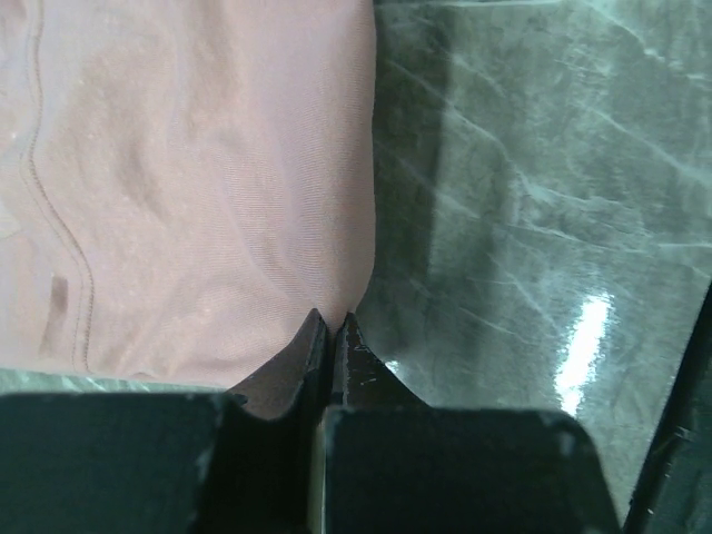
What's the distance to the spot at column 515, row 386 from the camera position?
The depth of the spot at column 515, row 386 is 0.174 m.
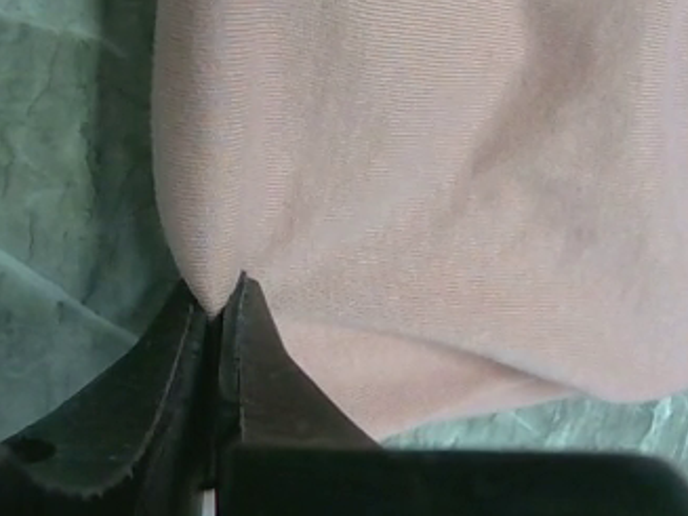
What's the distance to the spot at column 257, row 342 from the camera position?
The depth of the spot at column 257, row 342 is 0.109 m.
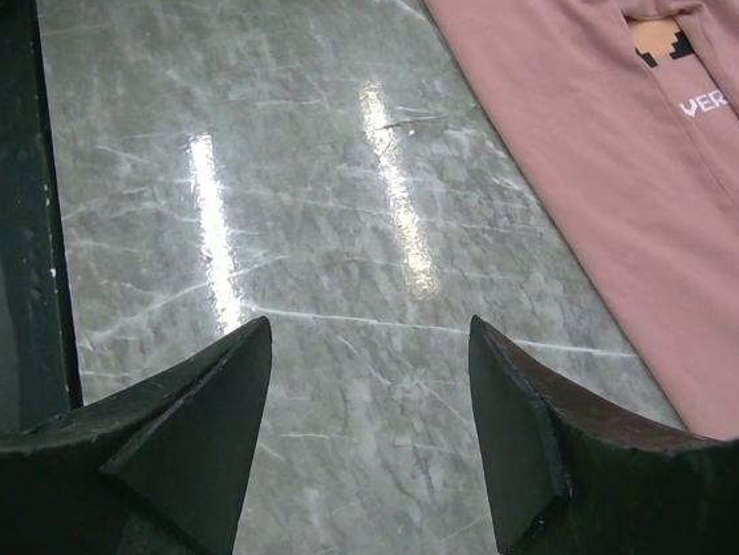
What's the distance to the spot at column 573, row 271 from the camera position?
The depth of the spot at column 573, row 271 is 0.348 m.
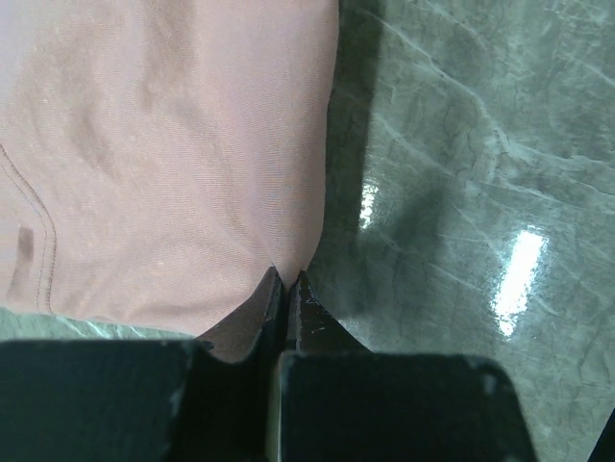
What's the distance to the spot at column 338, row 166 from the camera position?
The depth of the spot at column 338, row 166 is 0.164 m.
